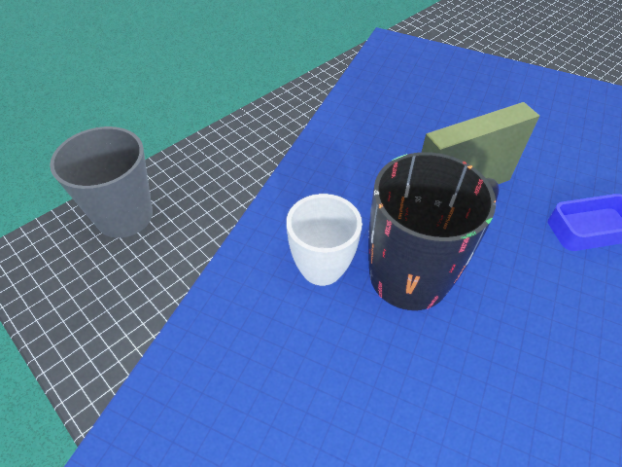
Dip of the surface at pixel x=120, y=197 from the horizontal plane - 82°
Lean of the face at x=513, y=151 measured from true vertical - 0°
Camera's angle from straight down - 38°
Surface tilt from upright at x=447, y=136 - 90°
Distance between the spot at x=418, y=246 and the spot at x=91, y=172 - 29.6 cm
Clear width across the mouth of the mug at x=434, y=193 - 7.7 cm
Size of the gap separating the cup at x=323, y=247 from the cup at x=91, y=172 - 12.8 cm
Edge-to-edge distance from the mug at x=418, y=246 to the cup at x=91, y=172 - 18.8 cm
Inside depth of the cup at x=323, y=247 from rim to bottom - 5.6 cm
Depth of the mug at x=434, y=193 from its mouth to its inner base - 9.6 cm
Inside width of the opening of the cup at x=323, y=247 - 5.0 cm
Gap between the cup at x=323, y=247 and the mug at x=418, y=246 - 0.6 cm
